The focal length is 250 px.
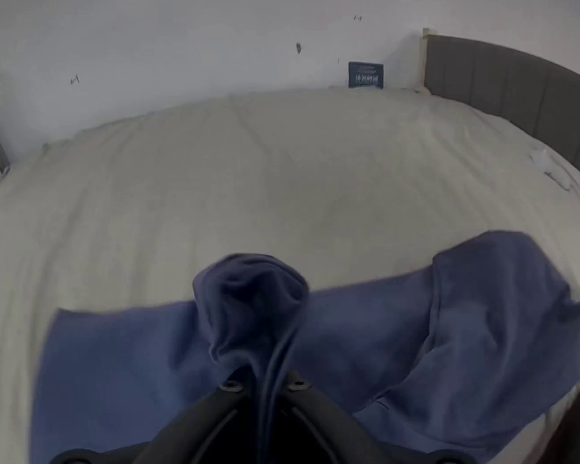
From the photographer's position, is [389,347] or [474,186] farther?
[474,186]

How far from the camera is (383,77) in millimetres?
1027

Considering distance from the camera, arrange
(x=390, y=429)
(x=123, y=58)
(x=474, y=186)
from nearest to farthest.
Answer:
1. (x=390, y=429)
2. (x=474, y=186)
3. (x=123, y=58)

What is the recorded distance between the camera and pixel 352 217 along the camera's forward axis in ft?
0.854

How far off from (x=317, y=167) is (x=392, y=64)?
1.071 meters

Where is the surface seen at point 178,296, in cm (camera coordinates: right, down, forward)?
(-9.0, 5.1, 18.4)

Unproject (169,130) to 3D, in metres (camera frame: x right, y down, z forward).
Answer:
(-0.280, -0.252, 0.532)

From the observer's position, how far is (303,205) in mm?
275

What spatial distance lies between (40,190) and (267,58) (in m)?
0.941

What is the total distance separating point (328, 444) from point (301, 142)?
16.31 inches

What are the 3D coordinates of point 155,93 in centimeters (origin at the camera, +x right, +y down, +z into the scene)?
(-54.1, -60.7, 86.8)

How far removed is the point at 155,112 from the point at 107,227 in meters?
0.735

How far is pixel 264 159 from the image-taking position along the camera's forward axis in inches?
14.36

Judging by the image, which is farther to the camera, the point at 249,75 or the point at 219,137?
the point at 249,75

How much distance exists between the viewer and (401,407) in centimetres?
11.9

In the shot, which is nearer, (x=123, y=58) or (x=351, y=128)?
(x=351, y=128)

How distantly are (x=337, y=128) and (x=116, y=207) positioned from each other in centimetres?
40.8

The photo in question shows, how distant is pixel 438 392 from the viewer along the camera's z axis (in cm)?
11.8

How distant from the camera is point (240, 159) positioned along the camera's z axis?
1.197ft

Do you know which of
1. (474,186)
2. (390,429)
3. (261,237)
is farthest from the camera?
(474,186)

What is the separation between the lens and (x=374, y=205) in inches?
10.84

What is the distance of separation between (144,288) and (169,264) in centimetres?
3.2

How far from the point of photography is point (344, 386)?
0.133m
